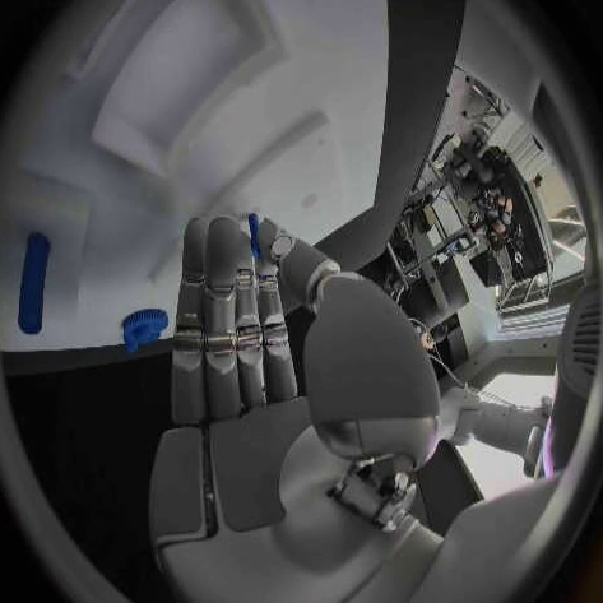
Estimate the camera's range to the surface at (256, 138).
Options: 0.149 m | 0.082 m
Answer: 0.082 m
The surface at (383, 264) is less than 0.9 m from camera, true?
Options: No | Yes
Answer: No
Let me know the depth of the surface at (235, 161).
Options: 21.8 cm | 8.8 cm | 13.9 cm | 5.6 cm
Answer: 8.8 cm
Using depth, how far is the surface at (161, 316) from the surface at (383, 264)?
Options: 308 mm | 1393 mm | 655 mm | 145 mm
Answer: 1393 mm
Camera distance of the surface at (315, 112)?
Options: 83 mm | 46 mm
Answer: 83 mm
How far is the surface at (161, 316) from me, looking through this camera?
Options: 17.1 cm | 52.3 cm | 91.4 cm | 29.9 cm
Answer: 17.1 cm
